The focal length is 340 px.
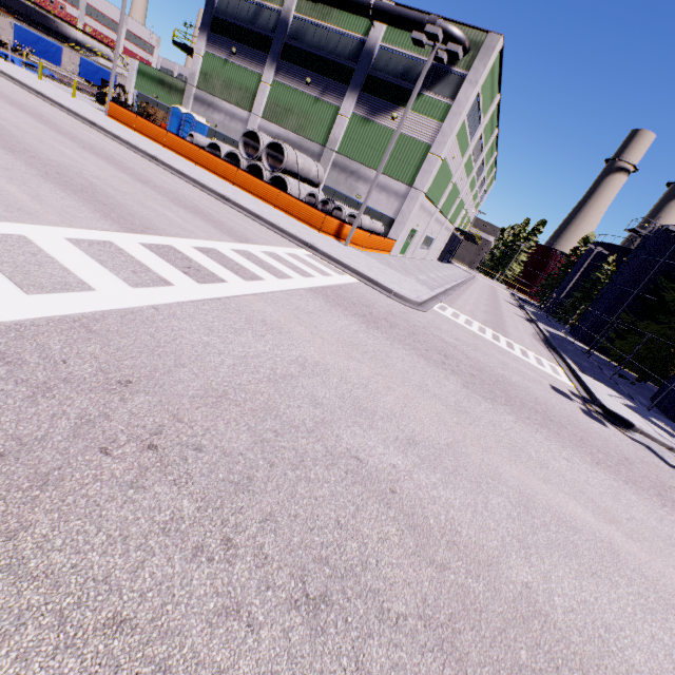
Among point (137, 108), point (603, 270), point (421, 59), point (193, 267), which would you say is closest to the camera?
point (193, 267)

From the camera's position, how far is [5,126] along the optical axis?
35.6 ft

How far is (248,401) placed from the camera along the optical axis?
4277mm

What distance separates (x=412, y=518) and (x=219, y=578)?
7.08 feet

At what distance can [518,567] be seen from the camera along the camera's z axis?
12.5 ft

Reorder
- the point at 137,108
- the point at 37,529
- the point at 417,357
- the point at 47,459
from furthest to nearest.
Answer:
1. the point at 137,108
2. the point at 417,357
3. the point at 47,459
4. the point at 37,529

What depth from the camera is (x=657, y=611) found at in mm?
4172

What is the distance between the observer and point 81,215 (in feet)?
23.5

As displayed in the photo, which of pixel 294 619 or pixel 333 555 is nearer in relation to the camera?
pixel 294 619

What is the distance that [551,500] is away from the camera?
211 inches

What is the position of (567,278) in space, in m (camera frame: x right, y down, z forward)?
(36.10, -9.17, 52.88)

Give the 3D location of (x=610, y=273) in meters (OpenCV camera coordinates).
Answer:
(35.97, -8.42, 44.53)

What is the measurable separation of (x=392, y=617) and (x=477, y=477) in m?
2.82

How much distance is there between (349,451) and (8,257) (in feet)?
17.8

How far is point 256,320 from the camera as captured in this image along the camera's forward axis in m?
6.43

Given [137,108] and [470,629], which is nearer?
[470,629]

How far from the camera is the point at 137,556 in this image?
2.35m

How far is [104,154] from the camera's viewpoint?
44.9 feet

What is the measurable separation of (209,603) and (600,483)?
763cm

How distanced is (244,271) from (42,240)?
12.8 feet

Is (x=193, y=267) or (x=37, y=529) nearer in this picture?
(x=37, y=529)

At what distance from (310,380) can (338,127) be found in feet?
89.6

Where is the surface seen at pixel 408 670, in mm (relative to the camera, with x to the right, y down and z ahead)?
(518, 2422, 2457)
